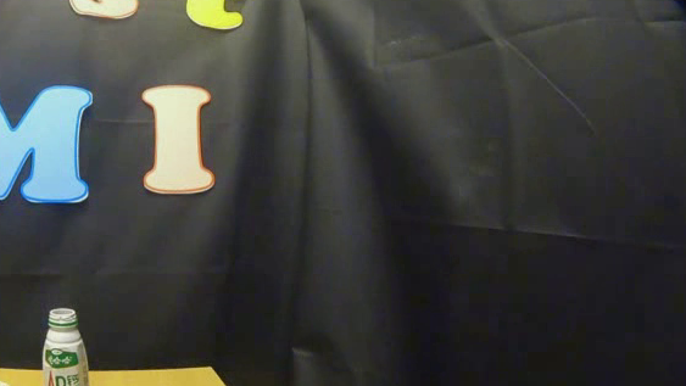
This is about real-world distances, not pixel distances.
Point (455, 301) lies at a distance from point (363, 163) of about 17 in.
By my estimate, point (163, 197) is 34 in from the camera.
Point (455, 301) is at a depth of 28 in.
